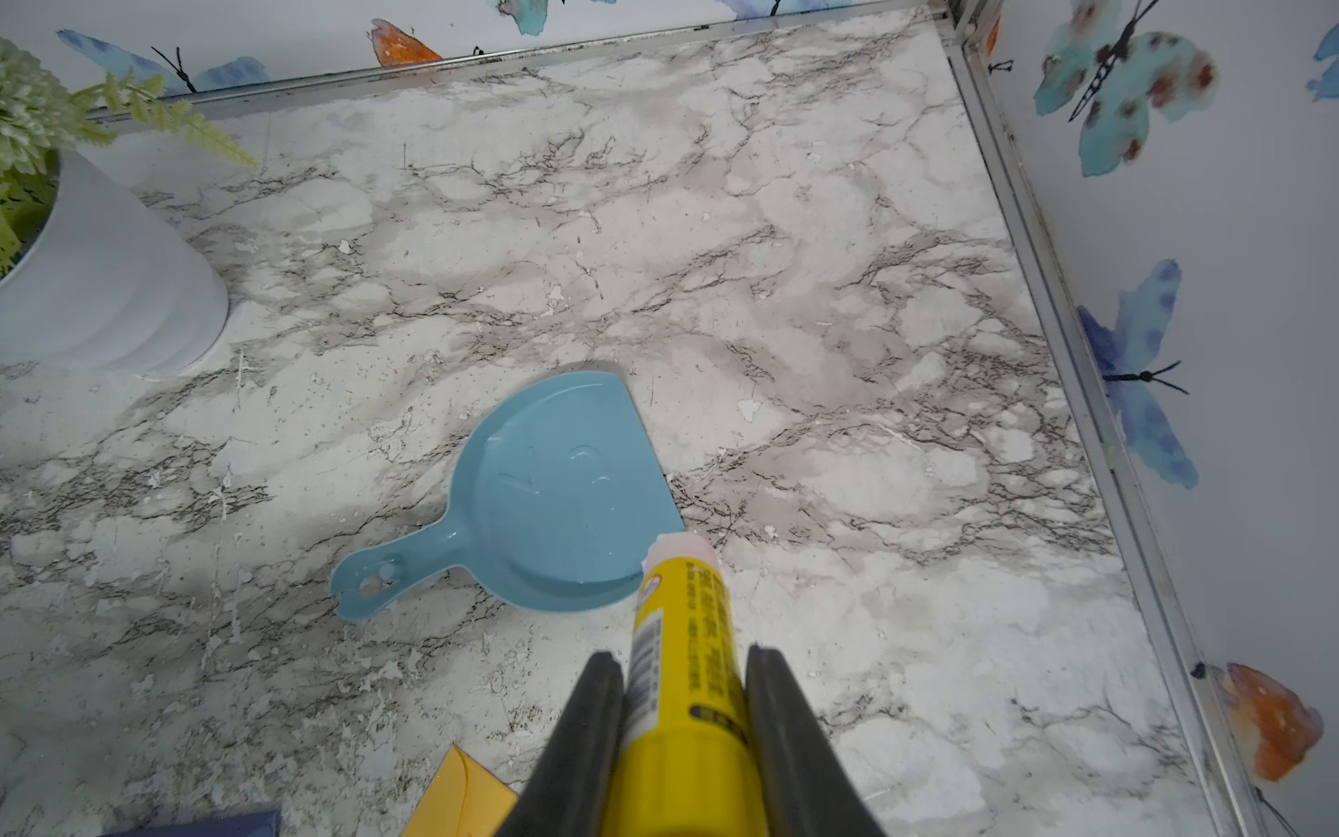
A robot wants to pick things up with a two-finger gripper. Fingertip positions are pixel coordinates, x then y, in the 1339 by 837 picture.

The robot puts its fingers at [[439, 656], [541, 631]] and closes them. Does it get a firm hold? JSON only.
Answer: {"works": false, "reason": "misses"}

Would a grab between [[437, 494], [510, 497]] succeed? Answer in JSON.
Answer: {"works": true}

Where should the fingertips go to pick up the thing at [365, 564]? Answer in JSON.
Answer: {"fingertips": [[445, 497], [500, 502]]}

